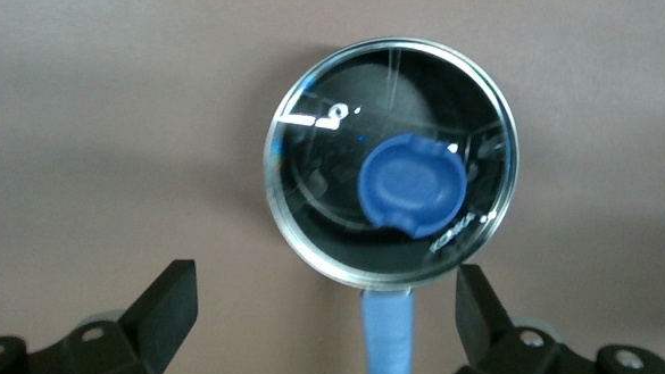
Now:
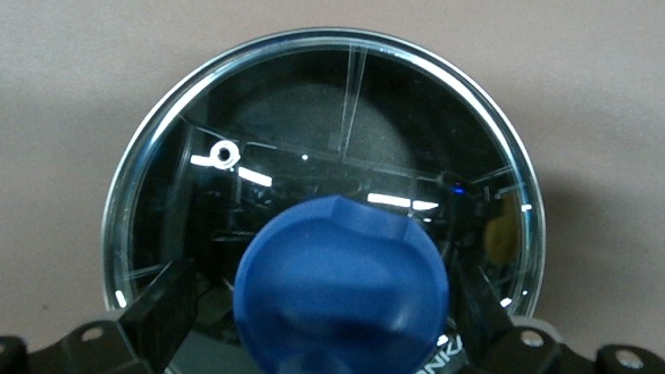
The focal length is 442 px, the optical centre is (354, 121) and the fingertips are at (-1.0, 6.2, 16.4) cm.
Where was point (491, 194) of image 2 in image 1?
[486, 140]
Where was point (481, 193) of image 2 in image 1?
[480, 139]
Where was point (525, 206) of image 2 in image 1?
[507, 144]
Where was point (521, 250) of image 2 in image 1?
[503, 170]
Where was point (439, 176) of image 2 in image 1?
[454, 128]
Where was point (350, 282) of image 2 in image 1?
[415, 178]
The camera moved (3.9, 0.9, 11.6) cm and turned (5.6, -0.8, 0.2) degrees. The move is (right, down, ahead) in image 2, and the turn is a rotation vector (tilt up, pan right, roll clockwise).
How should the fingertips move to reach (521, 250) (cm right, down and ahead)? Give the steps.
In image 1: (503, 170)
Lens distortion: small
With the camera's turn undone = (503, 170) rotated by (-5.6, 0.8, -0.2) degrees = (513, 214)
Parallax in y = 214 - 250 = -36 px
Pixels from centre = 214 - 121 = 93 px
Depth = (focal length · move down - pixels from centre · move ahead) / parallax = (442 · 0.9 - 93 · 11.6) / (-36) = (397.8 - 1078.8) / (-36) = -681 / (-36) = 18.9 cm
Right of the camera = (x - centre x) · depth / focal length = (521 - 354) · 18.9 / 442 = 7.1 cm
Down from the camera = (y - centre y) · depth / focal length = (250 - 121) · 18.9 / 442 = 5.5 cm
From the fingertips = (right, down, depth) - fingertips = (7.1, 5.5, 18.9) - (-1.0, 6.2, 16.4) = (8.1, -0.7, 2.5) cm
Is that point where the fingertips would close? no
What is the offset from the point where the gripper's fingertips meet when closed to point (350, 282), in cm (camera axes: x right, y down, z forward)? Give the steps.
In image 1: (415, 178)
Lens distortion: small
With the camera's turn undone = (415, 178) rotated by (-5.6, 0.8, -0.2) degrees = (423, 223)
Parallax in x = 423 - 350 = 73 px
Pixels from centre = 423 - 354 = 69 px
Depth = (focal length · move right - pixels from centre · move ahead) / parallax = (442 · 3.9 - 69 · 11.6) / 73 = (1723.8 - 800.4) / 73 = 923.4 / 73 = 12.6 cm
Right of the camera = (x - centre x) · depth / focal length = (350 - 354) · 12.6 / 442 = -0.1 cm
Down from the camera = (y - centre y) · depth / focal length = (282 - 121) · 12.6 / 442 = 4.6 cm
From the fingertips = (right, down, depth) - fingertips = (-0.1, 4.6, 12.6) - (-1.0, 6.2, 16.4) = (0.9, -1.6, -3.8) cm
Is that point where the fingertips would close? no
